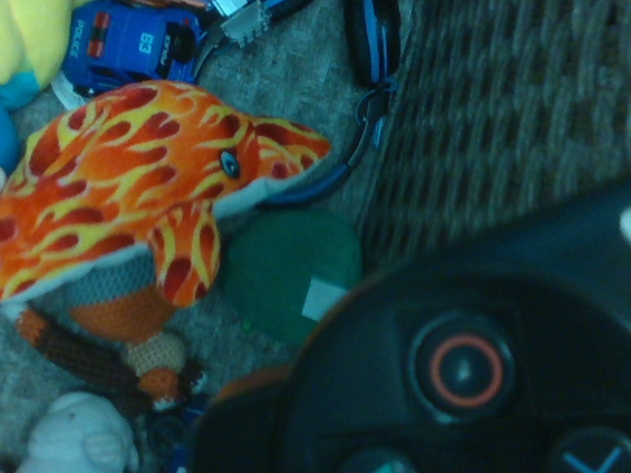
Question: Can you tell how far the orange flame-patterned plush @ (75, 215) is from the camera in centimetres?
Answer: Approx. 46.2 centimeters

Question: How far is the orange flame-patterned plush @ (75, 215) located from the surface at (268, 149) in centimetres?
Answer: Approx. 10.5 centimeters

Question: What's the depth of the surface at (96, 441) in this frame in centimetres?
Answer: Approx. 51.4 centimeters

Question: How far back from the lens is the surface at (3, 371) in centimetres?
Answer: Approx. 54.7 centimeters

Question: Estimate the real-world distance between the surface at (96, 441) and the surface at (362, 232). Use centimetres.
Answer: Approx. 19.2 centimeters

Question: Guess how far the surface at (362, 232) is from the lens. Use centimetres.
Answer: Approx. 55.8 centimeters

